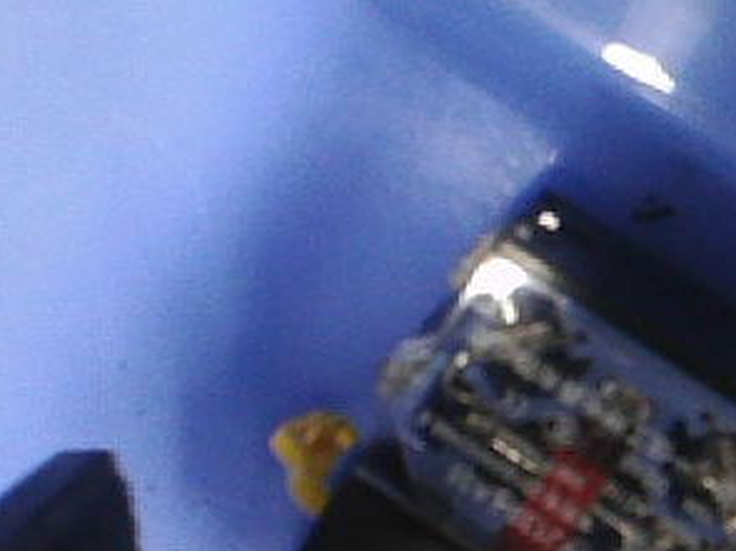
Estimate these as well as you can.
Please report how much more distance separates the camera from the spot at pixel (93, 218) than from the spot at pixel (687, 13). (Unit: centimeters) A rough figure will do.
about 5 cm
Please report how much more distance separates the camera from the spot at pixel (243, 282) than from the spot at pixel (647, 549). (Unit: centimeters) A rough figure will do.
about 4 cm
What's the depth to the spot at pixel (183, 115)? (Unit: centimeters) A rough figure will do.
about 14 cm
